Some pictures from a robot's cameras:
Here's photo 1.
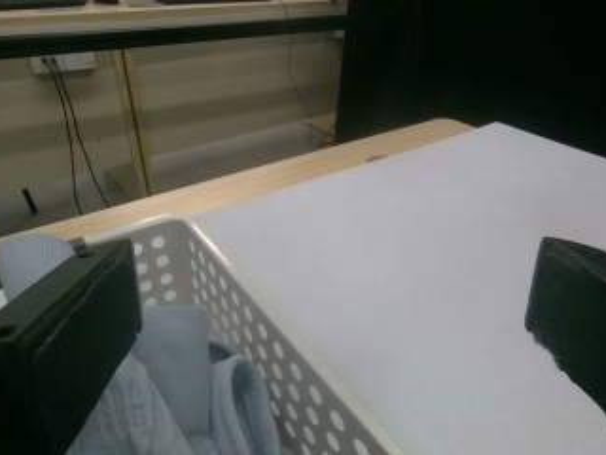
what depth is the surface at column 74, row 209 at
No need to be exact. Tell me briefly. Depth: 5 feet.
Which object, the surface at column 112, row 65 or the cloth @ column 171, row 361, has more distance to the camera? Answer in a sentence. The surface at column 112, row 65 is the farther one.
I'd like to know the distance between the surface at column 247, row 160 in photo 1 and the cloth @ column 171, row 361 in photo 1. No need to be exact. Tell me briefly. Around 6 feet, point to point.
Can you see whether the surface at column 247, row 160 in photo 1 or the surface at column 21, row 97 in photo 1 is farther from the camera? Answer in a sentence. That's the surface at column 247, row 160 in photo 1.
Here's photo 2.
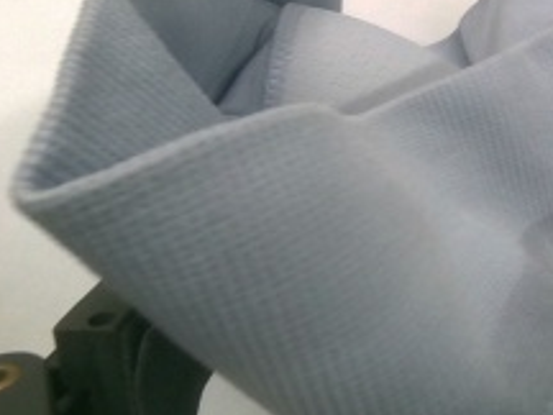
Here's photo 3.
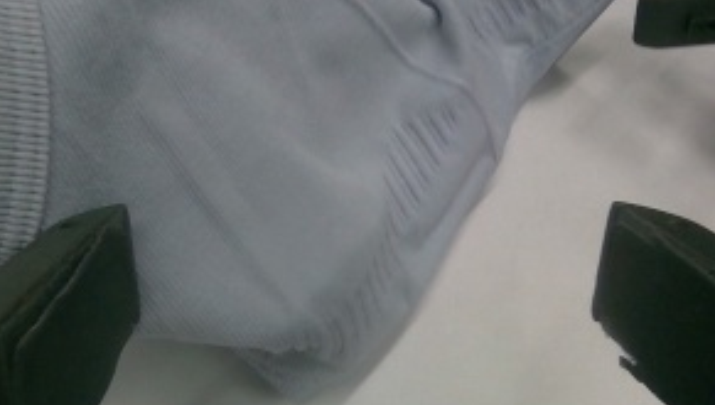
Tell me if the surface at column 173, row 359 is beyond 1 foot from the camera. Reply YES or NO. NO
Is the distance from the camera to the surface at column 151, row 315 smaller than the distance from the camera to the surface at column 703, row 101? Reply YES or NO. YES
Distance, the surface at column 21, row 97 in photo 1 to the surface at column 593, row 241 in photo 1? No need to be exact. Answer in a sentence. It's about 5 feet.
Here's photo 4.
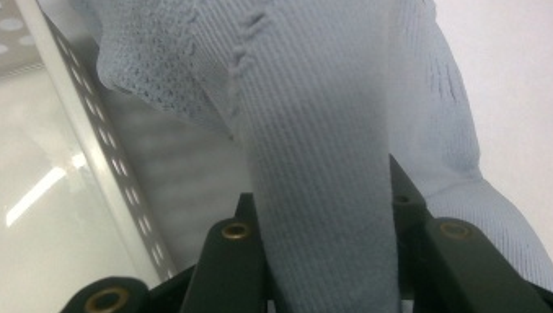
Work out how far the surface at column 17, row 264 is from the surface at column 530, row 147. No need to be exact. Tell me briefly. 1 foot or so.
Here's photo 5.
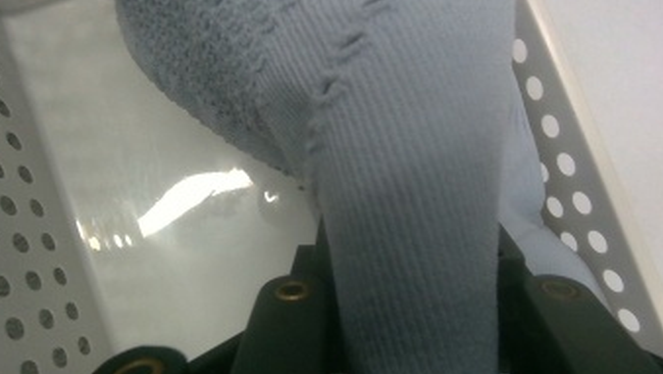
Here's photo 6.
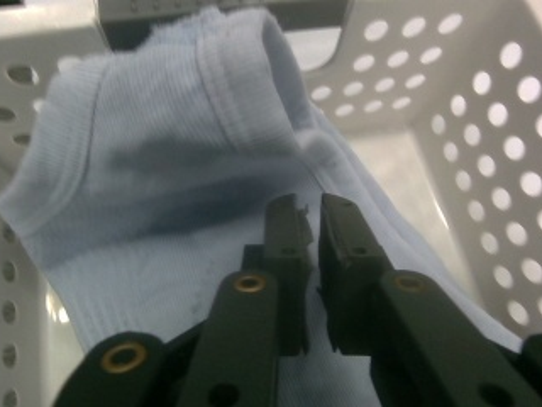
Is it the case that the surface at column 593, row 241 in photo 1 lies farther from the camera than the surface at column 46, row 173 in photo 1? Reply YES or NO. NO
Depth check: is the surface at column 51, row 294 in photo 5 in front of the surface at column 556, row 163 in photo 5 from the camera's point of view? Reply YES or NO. NO
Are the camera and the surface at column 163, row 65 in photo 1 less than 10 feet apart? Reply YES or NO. YES
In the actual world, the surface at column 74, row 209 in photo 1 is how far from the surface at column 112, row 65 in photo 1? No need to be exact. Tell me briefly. Straight line: 2 feet.
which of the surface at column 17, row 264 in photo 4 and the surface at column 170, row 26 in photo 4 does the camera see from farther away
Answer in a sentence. The surface at column 17, row 264 in photo 4 is more distant.
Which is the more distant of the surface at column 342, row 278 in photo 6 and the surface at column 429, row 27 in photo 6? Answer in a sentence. The surface at column 429, row 27 in photo 6 lies farther out.
